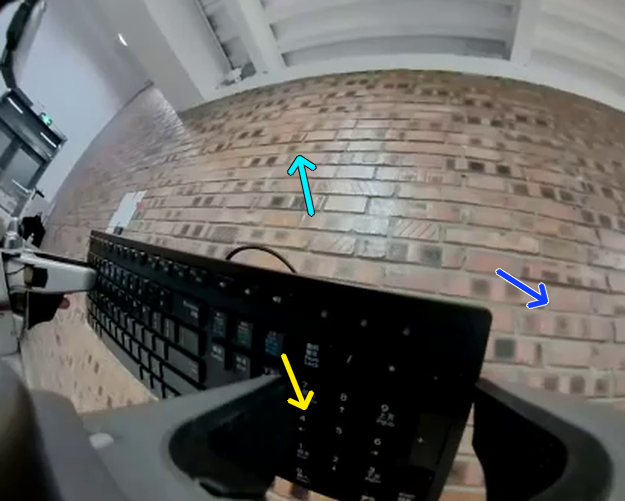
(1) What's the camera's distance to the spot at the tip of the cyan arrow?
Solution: 76.4 cm.
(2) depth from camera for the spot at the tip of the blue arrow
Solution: 30.1 cm.
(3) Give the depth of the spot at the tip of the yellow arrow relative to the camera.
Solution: 9.7 cm.
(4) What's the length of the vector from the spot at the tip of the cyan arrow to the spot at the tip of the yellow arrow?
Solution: 76.7 cm.
